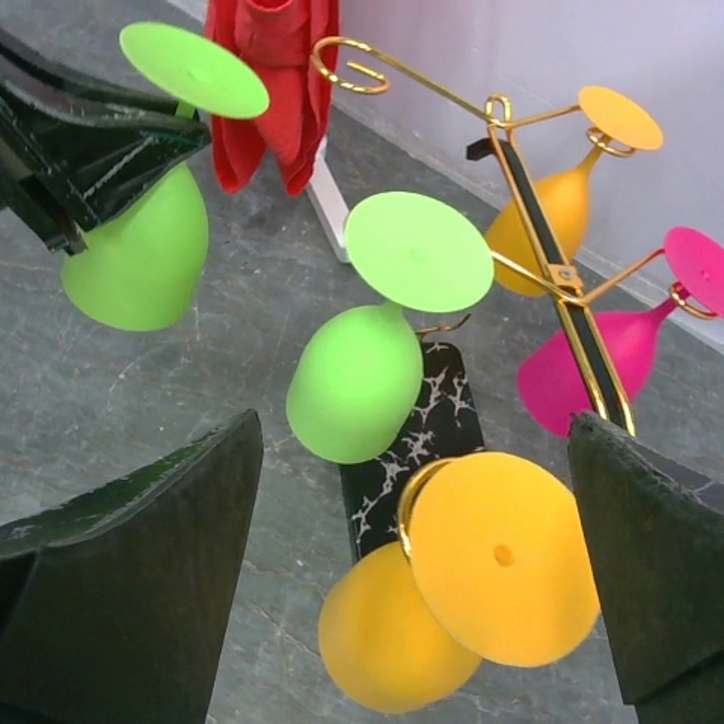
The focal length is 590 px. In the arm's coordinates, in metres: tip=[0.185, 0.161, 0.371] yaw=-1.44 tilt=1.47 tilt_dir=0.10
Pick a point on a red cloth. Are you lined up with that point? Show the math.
Red cloth: at (272, 33)
Going straight down, the gripper lands at: (273, 637)
Gap right in the picture ~ -0.069 m
Gap up in the picture ~ 0.334 m
Picture right, in the arm's axes = (cos(yaw), sin(yaw)) = (cos(-1.44), sin(-1.44)) = (0.130, -0.991)
Picture up, in the arm's axes = (-sin(yaw), cos(yaw)) = (0.991, 0.130)
Move = gap right * picture right + gap up * picture up = -0.069 * (0.130, -0.991) + 0.334 * (0.991, 0.130) = (0.322, 0.112) m
New position = tip + move = (0.185, 0.161) + (0.322, 0.112) = (0.507, 0.273) m
Length of the move = sqrt(0.322**2 + 0.112**2) = 0.341 m
Lined up (within 0.02 m)? 0.341 >= 0.02, so no
